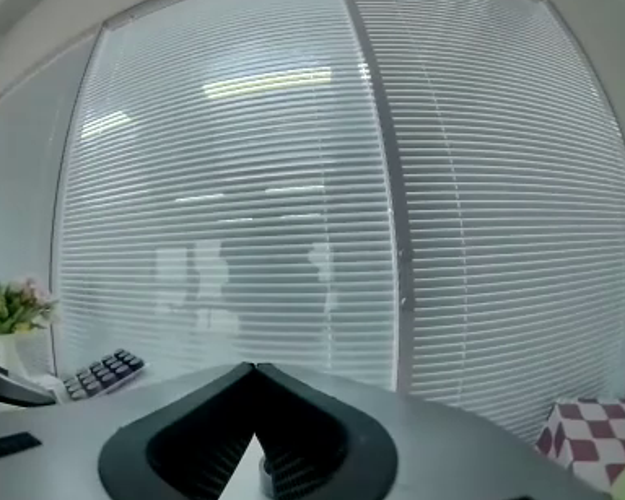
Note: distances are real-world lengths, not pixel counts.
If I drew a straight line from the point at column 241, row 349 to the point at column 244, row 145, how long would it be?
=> 19.3 in
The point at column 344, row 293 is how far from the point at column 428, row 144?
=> 16.0 in
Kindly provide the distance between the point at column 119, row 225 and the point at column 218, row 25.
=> 28.5 in
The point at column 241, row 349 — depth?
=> 20.9 in
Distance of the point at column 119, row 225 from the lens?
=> 21.7 in
